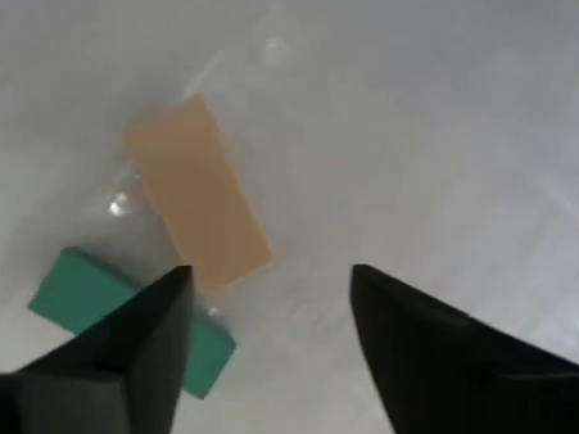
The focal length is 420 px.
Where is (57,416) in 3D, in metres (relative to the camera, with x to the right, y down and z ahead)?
(-0.022, 0.019, 0.038)

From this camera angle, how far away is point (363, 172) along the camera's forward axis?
0.19m

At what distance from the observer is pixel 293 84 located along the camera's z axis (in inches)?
6.96

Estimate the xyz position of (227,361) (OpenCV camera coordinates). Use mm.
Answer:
(-25, 57, 164)

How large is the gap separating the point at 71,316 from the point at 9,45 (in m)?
0.10

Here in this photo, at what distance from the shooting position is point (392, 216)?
194 mm

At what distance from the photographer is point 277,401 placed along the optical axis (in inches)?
7.19

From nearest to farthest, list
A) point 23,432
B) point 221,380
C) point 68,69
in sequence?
1. point 23,432
2. point 68,69
3. point 221,380

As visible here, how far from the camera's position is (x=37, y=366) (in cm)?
5.6

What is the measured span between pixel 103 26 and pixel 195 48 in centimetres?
3.6

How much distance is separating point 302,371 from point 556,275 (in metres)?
0.14

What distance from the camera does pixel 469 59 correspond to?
201 mm

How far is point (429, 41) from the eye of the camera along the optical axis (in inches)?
7.65

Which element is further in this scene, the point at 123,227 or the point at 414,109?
the point at 414,109

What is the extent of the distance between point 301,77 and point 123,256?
103mm

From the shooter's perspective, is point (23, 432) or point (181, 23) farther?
point (181, 23)

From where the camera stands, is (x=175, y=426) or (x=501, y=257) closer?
(x=175, y=426)

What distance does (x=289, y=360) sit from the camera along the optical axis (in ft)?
0.60

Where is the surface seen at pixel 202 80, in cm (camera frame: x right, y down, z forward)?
(-3.5, -5.5, 16.5)

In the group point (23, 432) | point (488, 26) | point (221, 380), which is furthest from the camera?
point (488, 26)

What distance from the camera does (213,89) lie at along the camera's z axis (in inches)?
6.57

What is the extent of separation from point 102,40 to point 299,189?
0.320 feet

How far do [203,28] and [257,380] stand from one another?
5.80 inches
